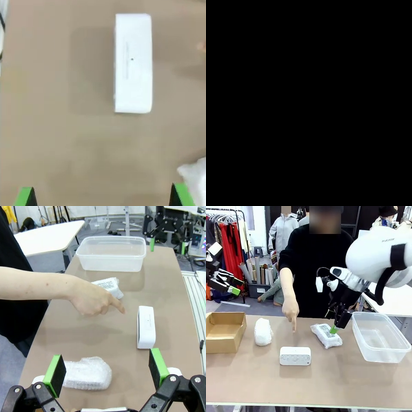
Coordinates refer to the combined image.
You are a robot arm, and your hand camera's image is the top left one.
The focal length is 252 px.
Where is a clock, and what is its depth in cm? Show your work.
Pixel: (133, 63)
Edges: (114, 63), (152, 63)
Size in the image = 152 - 114 = 38 px
Actual size ≈ 4.9 cm
Depth = focal length · actual size / size in the image = 252 · 4.9 / 38 = 32.5 cm
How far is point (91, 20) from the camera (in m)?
0.378
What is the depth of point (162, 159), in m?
0.388
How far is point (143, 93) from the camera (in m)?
0.315
